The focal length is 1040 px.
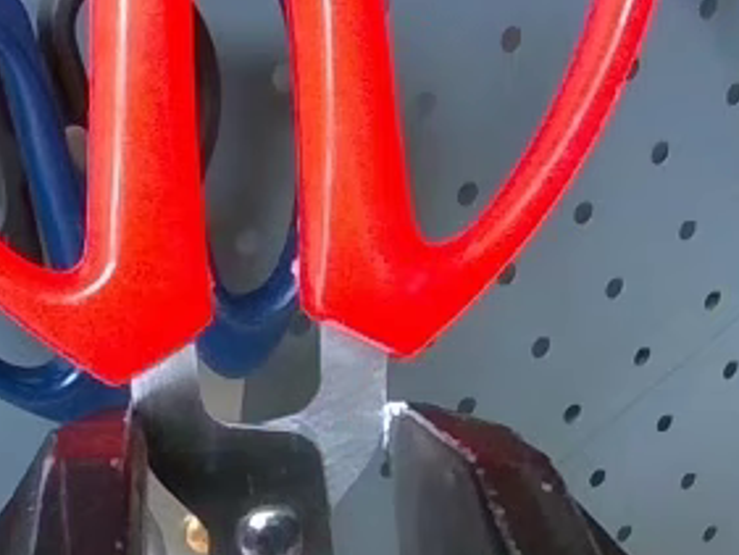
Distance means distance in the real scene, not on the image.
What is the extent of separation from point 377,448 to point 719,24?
191 millimetres

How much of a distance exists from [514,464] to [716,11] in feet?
0.651

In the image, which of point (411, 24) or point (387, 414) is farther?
point (411, 24)

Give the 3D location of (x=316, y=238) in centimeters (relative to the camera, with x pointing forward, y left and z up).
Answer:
(9.9, 0.5, 0.4)

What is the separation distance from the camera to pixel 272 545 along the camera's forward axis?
0.106 meters

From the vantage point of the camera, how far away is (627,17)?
10.3cm

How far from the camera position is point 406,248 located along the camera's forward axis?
10.0cm

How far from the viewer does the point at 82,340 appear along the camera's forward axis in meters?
0.094

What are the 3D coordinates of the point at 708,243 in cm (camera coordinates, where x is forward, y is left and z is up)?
(28.4, -8.5, 0.8)

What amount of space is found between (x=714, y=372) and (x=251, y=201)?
0.497ft

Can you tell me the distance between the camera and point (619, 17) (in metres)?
0.102

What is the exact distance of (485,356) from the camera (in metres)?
0.258

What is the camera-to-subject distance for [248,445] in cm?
10.4

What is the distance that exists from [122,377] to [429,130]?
0.145m

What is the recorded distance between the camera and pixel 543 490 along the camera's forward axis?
8.8cm

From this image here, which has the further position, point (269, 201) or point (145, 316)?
point (269, 201)
